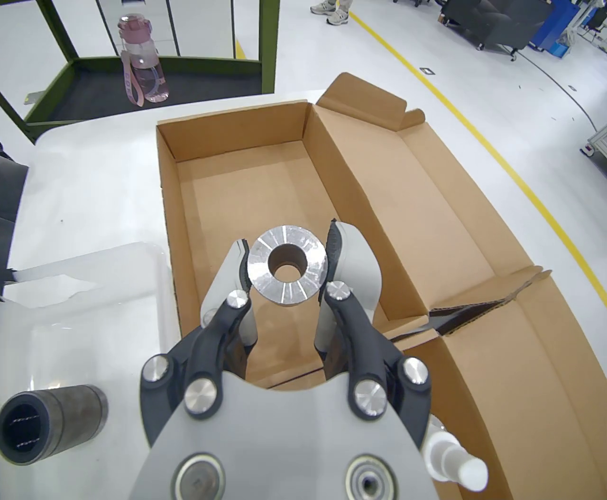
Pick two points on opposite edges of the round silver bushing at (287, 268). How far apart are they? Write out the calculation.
Real size ≈ 4.0 cm
Edge pixels: (287, 225), (287, 305)
Size in pixels = 305 − 225 = 80 px
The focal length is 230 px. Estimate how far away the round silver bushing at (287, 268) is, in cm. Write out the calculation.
Depth = focal length × real size ÷ size in pixels = 230 × 4.0 ÷ 80 = 11.5 cm
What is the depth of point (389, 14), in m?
2.406
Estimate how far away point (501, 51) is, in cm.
242.6
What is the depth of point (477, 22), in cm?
219.8
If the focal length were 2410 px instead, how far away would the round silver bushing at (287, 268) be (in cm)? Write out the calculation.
Depth = focal length × real size ÷ size in pixels = 2410 × 4.0 ÷ 80 = 120.5 cm
